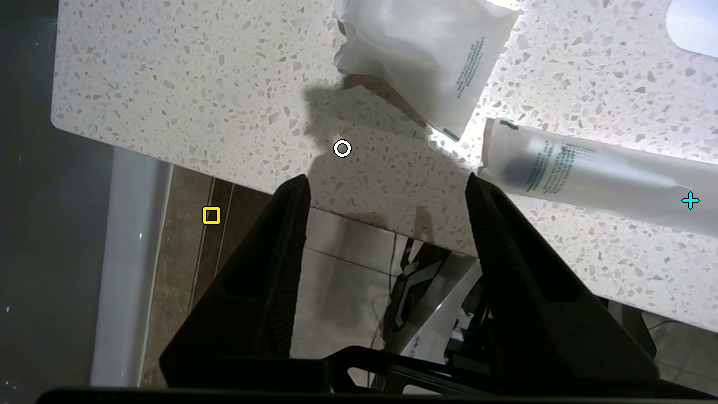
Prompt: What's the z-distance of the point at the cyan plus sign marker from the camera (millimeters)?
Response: 171 millimeters.

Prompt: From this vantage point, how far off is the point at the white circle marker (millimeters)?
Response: 206 millimeters.

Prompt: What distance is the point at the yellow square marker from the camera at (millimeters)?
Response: 535 millimeters.

